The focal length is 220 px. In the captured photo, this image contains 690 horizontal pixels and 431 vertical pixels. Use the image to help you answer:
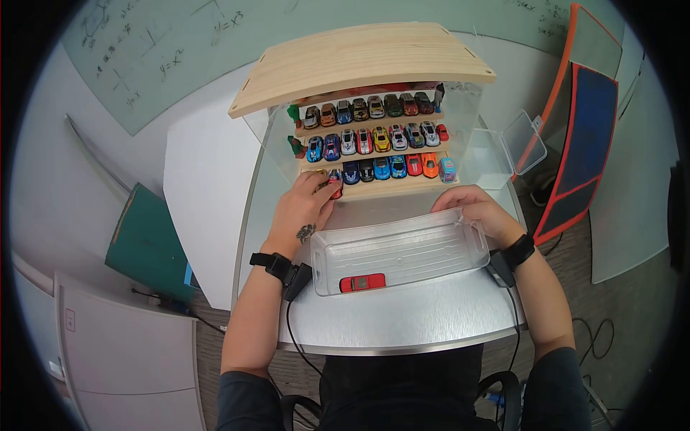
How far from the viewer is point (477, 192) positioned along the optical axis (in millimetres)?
306

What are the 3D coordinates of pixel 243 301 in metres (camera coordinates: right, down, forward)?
(-0.168, 0.136, 0.308)

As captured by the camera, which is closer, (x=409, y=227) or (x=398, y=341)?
(x=398, y=341)

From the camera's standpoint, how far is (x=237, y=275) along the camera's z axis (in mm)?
402

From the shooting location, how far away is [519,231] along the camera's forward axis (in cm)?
27.0

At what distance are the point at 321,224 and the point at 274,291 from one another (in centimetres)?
14.1

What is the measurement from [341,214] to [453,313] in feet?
0.888

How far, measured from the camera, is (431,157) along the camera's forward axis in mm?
397

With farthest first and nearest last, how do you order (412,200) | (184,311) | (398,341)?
(184,311)
(412,200)
(398,341)

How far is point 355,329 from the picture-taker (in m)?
0.329

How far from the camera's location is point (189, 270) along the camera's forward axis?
978 millimetres

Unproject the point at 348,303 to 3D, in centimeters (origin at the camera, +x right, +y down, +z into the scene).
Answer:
(0.1, 14.3, 34.7)

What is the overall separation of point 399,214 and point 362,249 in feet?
0.317

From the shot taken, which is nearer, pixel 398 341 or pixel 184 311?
pixel 398 341

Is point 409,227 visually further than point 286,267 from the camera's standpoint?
Yes

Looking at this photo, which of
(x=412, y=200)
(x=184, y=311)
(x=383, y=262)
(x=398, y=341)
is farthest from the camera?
(x=184, y=311)

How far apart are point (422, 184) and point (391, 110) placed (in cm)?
15.3

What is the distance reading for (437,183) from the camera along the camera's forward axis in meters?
0.398

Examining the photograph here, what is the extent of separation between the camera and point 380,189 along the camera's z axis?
417mm

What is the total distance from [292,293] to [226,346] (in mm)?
151

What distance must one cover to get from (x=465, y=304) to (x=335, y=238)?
0.256 meters

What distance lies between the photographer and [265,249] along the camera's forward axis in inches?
13.31

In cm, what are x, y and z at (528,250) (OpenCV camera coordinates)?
(28.5, 5.3, 26.1)
